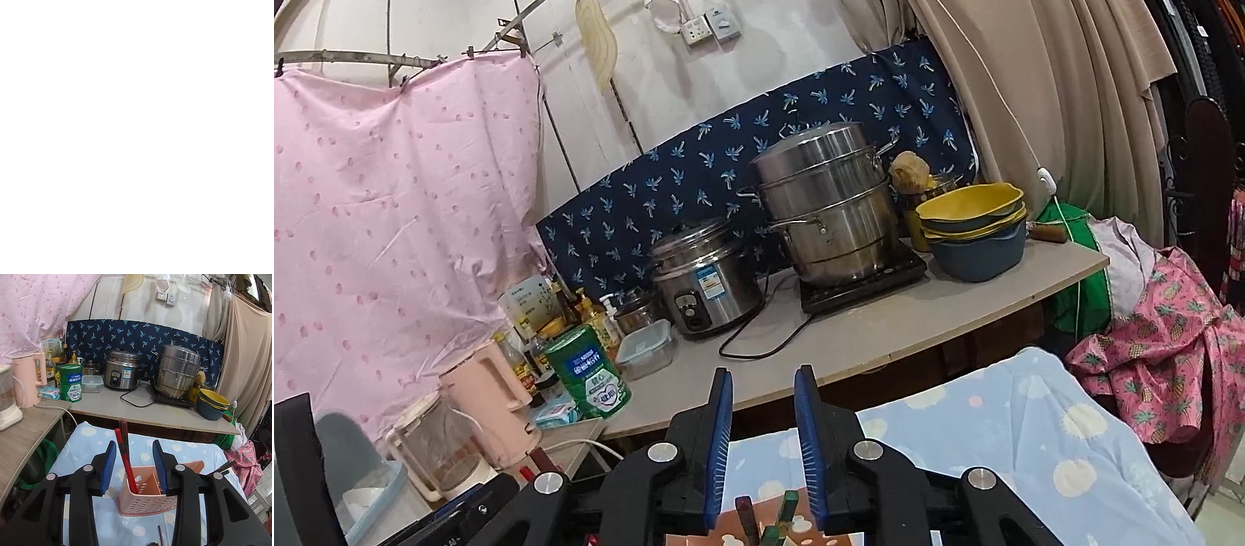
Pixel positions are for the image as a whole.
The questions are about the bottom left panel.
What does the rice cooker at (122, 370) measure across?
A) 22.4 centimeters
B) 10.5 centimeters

A) 22.4 centimeters

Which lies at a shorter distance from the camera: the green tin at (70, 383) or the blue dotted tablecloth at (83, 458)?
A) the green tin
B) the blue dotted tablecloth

B) the blue dotted tablecloth

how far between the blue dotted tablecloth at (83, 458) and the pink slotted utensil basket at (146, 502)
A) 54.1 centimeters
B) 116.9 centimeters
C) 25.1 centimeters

C) 25.1 centimeters

